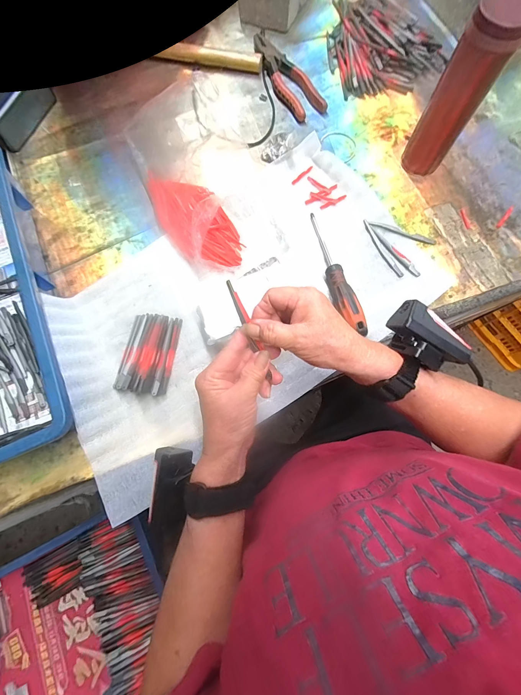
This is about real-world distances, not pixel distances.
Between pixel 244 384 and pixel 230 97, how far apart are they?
1.698 ft

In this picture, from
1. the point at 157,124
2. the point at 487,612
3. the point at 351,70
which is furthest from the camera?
the point at 351,70

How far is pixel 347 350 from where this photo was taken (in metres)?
0.255

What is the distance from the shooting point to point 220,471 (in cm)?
25.9

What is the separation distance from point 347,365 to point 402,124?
0.486 m

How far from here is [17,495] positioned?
14.21 inches

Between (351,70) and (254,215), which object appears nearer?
(254,215)

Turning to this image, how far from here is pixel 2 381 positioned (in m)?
0.393

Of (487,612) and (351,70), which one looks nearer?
(487,612)

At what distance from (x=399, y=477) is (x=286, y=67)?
662mm

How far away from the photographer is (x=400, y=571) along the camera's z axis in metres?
0.173

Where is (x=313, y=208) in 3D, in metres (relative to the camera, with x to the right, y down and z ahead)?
(0.082, -0.214, 0.458)

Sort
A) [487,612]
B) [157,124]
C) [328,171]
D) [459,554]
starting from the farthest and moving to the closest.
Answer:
[328,171]
[157,124]
[459,554]
[487,612]

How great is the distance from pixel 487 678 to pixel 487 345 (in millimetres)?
1053

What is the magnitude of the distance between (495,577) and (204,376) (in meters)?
0.226

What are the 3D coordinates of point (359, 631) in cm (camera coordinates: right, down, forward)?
(5.1, 14.7, 15.3)

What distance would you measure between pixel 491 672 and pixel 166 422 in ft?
1.102

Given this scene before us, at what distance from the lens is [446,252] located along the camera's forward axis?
0.435 m

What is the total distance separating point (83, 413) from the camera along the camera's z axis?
13.99 inches

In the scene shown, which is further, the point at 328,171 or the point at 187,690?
the point at 328,171

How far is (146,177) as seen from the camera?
1.544ft

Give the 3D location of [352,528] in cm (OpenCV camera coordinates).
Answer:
(6.5, 12.7, 20.9)

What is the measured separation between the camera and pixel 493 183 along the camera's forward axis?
46.7 cm
